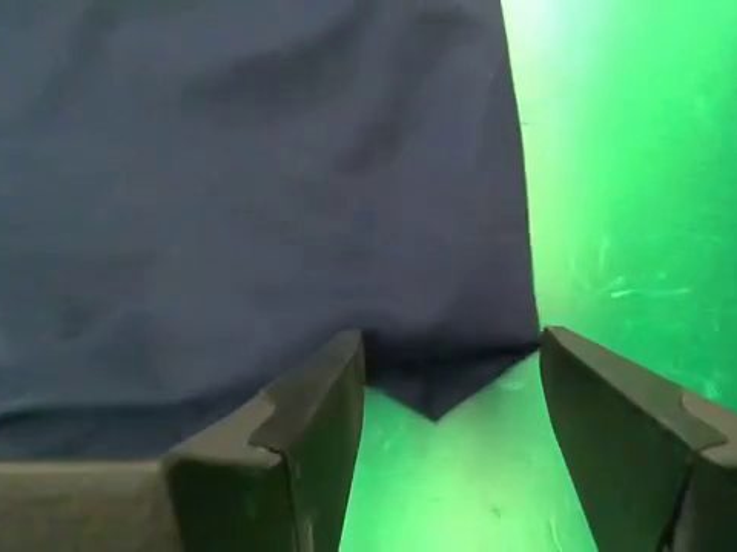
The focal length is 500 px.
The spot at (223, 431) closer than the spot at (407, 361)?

yes

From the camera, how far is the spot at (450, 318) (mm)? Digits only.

129

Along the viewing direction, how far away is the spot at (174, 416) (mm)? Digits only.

134

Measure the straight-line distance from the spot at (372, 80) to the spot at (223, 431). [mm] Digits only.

104

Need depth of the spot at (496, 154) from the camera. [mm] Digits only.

133

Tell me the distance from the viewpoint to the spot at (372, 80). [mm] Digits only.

135

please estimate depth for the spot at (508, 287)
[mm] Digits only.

131

